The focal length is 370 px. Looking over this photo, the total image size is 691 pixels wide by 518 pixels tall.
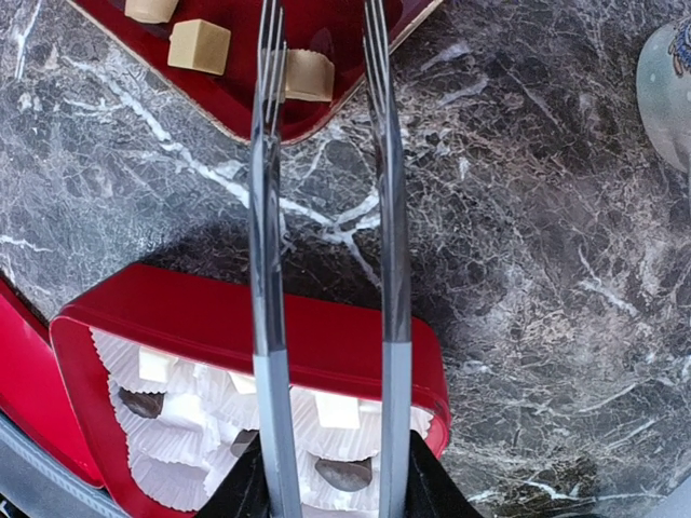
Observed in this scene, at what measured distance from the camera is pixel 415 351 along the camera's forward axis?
0.479 ft

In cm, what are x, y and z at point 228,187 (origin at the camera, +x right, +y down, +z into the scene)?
(-4.9, -3.3, 16.2)

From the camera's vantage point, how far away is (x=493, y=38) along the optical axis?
0.12m

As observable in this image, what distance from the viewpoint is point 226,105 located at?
139 mm

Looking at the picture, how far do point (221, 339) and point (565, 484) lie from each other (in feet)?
0.86

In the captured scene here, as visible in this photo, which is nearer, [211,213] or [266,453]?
[266,453]

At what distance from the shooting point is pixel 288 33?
13.3cm

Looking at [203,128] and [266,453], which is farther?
[203,128]

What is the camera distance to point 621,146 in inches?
5.07

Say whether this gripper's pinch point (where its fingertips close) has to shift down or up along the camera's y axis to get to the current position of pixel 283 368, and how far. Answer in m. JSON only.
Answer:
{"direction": "up", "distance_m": 0.031}

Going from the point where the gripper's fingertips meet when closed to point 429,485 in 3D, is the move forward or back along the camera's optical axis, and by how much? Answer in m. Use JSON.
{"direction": "back", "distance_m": 0.029}

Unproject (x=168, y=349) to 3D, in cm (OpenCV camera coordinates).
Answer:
(-6.2, 3.3, 12.6)

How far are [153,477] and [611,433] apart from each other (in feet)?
1.09

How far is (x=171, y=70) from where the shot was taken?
130 mm

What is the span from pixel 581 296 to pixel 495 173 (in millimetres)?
79

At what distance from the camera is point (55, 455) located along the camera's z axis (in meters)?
0.28

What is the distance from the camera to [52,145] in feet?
0.55

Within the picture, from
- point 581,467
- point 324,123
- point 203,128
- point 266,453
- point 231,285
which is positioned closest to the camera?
point 266,453

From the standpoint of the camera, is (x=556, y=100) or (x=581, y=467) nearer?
(x=556, y=100)

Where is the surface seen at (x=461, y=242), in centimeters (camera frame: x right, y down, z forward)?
(5.5, -0.8, 15.6)

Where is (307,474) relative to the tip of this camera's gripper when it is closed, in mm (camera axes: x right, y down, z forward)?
(-17, 73, 97)

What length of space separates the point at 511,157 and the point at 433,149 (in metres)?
0.03

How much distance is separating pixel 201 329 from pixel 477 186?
12.9 centimetres

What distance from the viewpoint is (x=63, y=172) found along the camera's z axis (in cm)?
17.2

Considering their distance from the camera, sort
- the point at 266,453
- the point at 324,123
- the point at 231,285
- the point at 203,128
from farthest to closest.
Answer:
the point at 231,285 → the point at 203,128 → the point at 324,123 → the point at 266,453

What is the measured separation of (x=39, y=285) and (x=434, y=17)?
28.9 centimetres

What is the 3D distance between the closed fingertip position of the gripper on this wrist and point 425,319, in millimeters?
92
